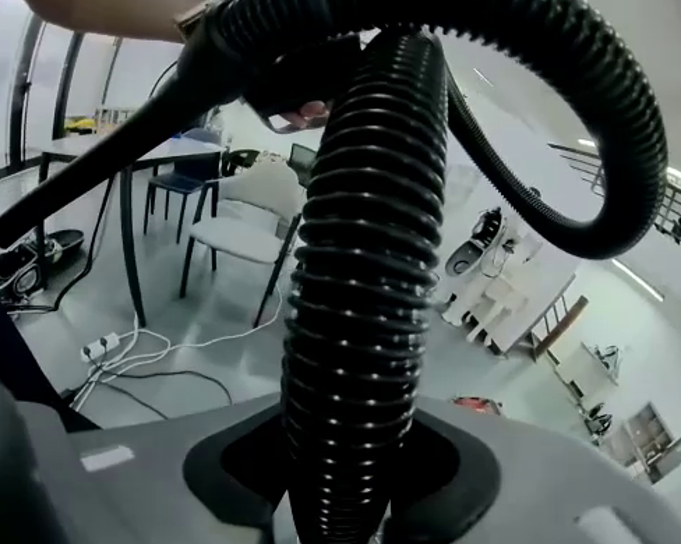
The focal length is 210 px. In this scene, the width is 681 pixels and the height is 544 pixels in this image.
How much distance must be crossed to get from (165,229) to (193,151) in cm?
86.4

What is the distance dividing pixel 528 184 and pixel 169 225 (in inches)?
157.21

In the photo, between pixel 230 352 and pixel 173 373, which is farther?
pixel 230 352

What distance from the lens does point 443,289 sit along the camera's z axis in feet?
7.682

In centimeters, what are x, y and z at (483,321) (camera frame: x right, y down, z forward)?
(156.3, 52.4, 200.0)

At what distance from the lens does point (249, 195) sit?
110.0cm

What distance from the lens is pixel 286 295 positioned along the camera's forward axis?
146.9 cm

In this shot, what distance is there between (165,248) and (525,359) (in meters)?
4.474

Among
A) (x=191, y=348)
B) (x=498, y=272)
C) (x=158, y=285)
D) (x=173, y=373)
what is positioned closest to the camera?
(x=173, y=373)

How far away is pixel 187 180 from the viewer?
137.9cm

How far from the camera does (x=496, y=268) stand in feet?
6.468

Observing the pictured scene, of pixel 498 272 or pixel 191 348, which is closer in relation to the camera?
pixel 191 348

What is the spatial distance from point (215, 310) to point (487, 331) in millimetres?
2827

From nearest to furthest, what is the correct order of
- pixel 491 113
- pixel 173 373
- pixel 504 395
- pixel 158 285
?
pixel 173 373
pixel 158 285
pixel 504 395
pixel 491 113

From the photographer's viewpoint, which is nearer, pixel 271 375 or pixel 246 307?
pixel 271 375

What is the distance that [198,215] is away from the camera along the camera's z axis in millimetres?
939

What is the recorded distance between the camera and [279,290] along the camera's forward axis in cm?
147.7

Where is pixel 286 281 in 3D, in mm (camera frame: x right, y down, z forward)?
(-417, 69, 1607)

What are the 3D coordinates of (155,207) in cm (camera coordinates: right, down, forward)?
(-177.9, -65.3, 162.5)

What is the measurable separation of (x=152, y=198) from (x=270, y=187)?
135.9 centimetres

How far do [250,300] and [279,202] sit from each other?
628mm

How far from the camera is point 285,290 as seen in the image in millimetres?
1503

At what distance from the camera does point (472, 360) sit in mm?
1801
